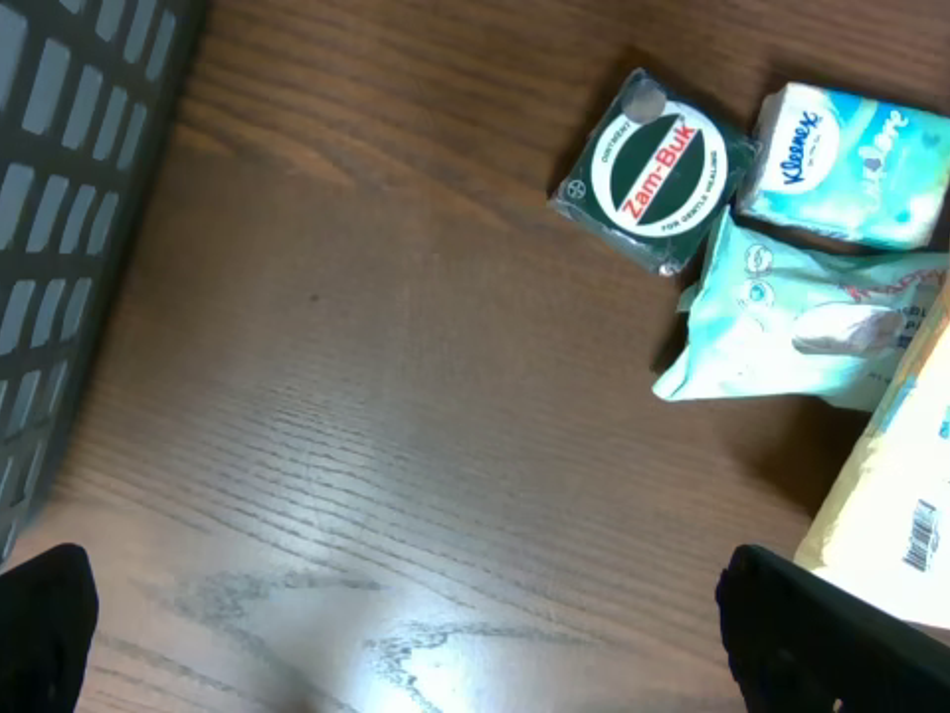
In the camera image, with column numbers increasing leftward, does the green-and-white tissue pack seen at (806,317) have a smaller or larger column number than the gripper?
smaller
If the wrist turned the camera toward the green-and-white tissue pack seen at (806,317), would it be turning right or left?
right
